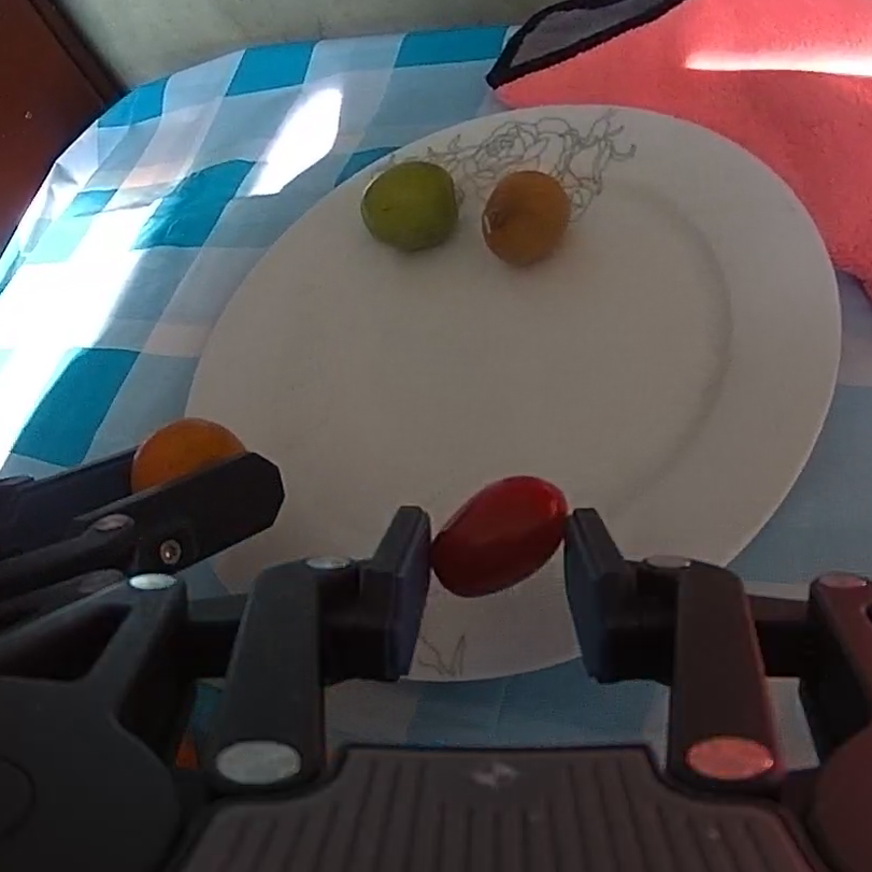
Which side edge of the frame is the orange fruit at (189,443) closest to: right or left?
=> left
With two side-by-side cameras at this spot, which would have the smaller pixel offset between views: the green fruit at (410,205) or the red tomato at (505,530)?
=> the green fruit
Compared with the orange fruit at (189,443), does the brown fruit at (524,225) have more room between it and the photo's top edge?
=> no
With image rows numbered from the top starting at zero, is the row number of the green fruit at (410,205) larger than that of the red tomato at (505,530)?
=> no
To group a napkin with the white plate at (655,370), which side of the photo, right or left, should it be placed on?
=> right
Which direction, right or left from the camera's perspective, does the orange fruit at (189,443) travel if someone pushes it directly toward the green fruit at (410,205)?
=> right
